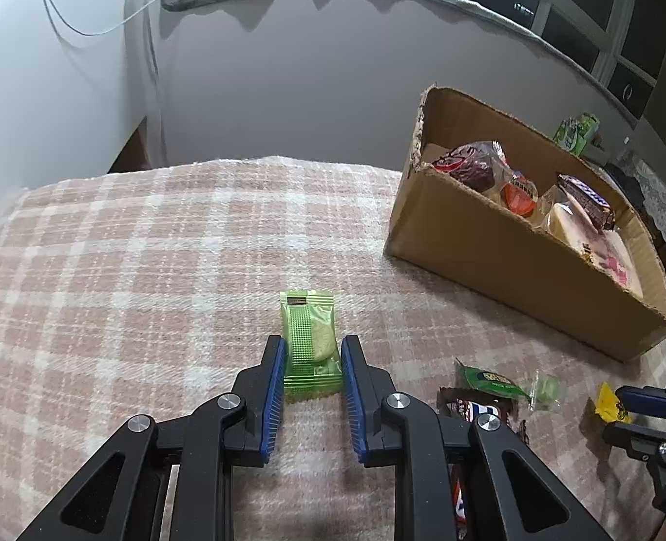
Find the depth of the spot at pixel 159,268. 14.5 cm
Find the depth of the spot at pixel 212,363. 12.3 cm
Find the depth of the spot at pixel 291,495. 9.5 cm
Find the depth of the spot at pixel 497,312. 16.5 cm
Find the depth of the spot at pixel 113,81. 32.3 cm
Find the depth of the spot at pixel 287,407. 11.8 cm
